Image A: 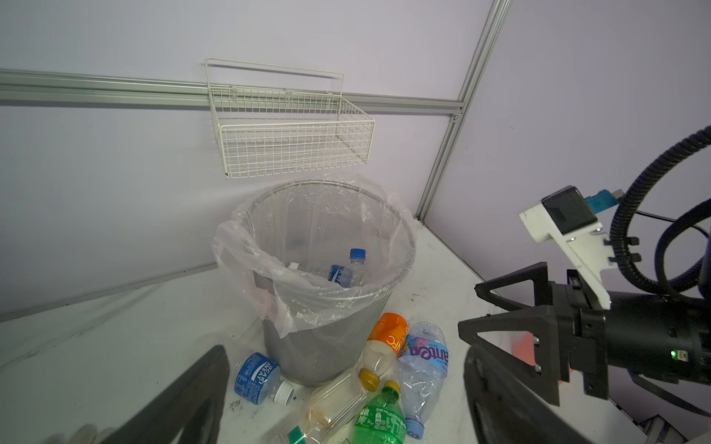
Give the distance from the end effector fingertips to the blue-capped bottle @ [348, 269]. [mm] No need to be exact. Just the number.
421
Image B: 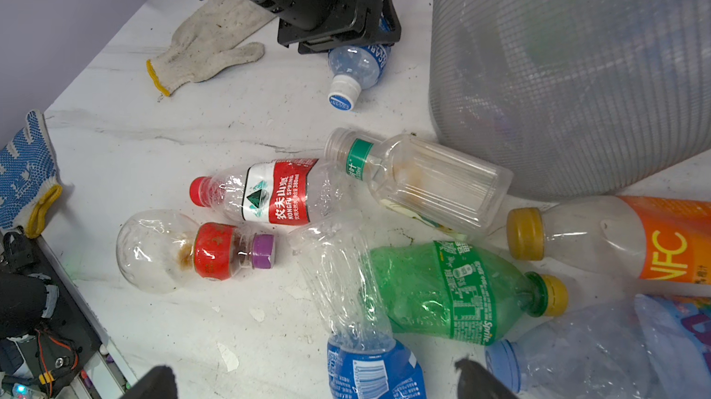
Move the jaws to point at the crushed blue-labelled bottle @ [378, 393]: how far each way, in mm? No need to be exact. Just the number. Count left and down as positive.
[-49, 125]
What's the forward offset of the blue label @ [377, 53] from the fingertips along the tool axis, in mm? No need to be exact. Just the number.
284
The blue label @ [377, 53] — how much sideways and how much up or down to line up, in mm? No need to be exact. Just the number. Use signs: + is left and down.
[-71, -68]
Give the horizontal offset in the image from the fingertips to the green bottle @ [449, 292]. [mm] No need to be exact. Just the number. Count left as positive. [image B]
-105
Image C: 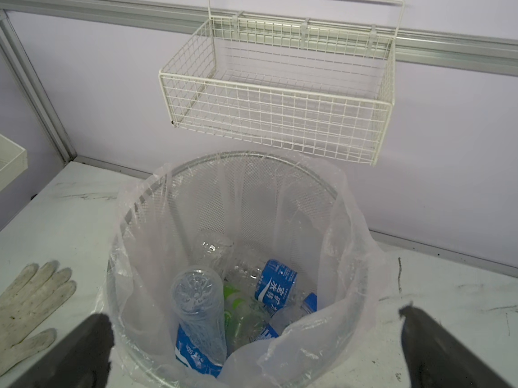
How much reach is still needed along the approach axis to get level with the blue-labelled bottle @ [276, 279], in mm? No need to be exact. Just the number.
259
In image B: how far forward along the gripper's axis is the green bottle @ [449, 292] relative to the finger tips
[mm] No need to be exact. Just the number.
116
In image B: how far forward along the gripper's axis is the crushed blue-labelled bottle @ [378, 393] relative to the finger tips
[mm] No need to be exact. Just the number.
77
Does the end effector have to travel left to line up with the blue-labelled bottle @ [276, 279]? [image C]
No
